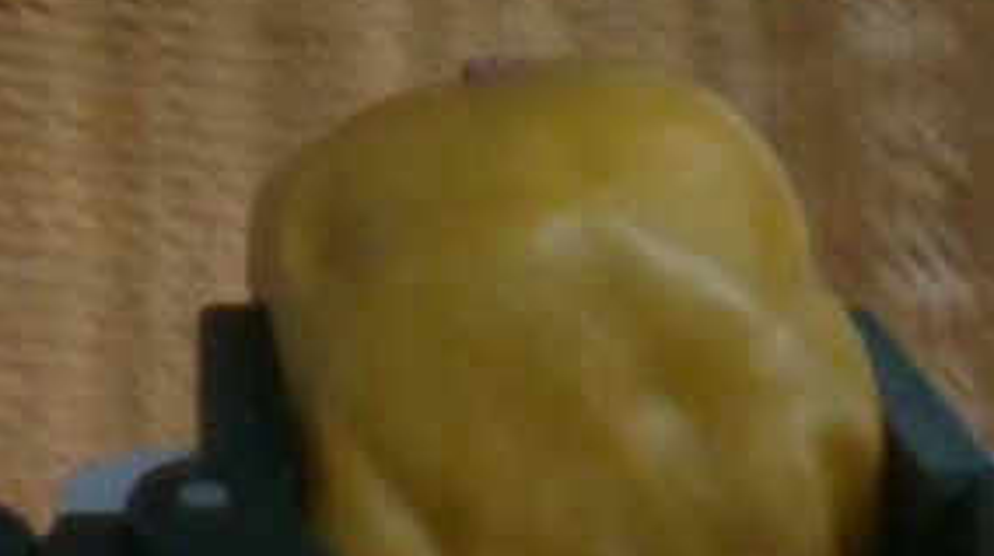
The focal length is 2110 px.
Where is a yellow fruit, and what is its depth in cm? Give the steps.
Pixel: (575, 365)
Edge pixels: (288, 400), (880, 400)
Span in pixels = 880 − 288 = 592 px
Real span ≈ 4.2 cm
Distance from the camera = focal length × real span / span in pixels = 2110 × 4.2 / 592 = 15.0 cm
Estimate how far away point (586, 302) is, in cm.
15.0
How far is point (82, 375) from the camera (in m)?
0.394
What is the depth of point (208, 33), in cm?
41.3
